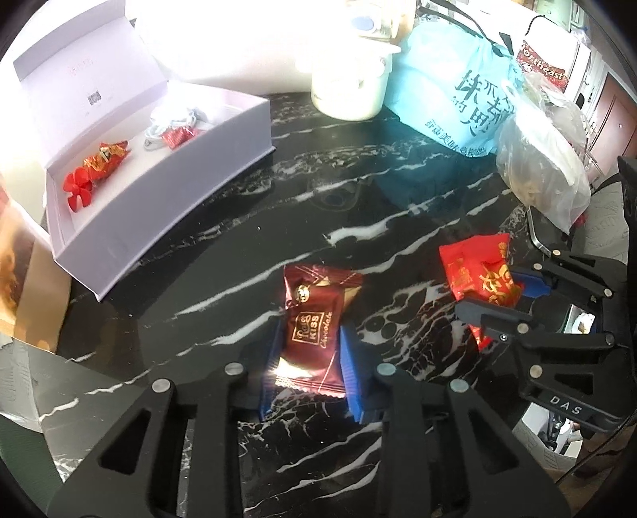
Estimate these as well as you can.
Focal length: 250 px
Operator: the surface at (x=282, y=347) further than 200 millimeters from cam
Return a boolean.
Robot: False
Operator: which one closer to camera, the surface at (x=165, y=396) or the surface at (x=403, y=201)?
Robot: The surface at (x=165, y=396)
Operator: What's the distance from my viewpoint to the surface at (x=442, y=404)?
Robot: 60 millimeters
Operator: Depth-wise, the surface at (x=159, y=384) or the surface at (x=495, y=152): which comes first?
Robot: The surface at (x=159, y=384)
